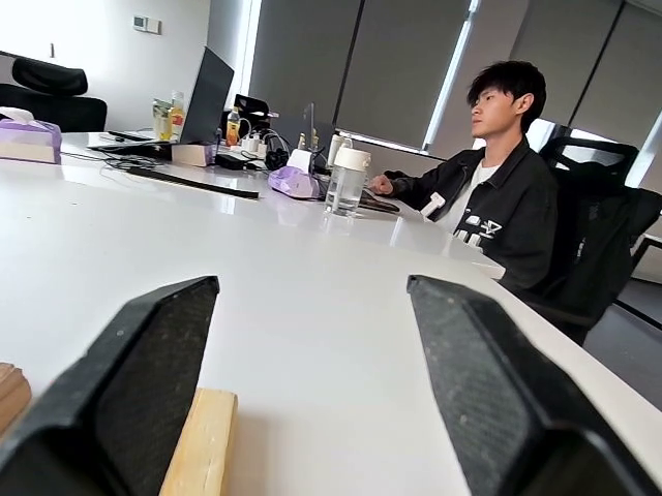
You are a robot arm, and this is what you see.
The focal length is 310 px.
What's the depth to the short crossbar at (202, 443)? 13.8 cm
depth of point (144, 324) 6.4 cm
Tell me how far into the scene point (331, 428) sits, measured from the camera. 17.9 cm
Let me check the distance from point (452, 300) to the short crossbar at (202, 443). 12.7 cm
Estimate how far point (155, 113) lies from point (67, 233) in the physical scene. 103.7 cm
Which has the lower depth value, point (155, 113) or point (490, 336)? point (490, 336)
Which of point (452, 300) and point (67, 233) is at the greater distance from the camera? point (67, 233)
how far is point (80, 152) from point (144, 324) in real life 87.8 cm
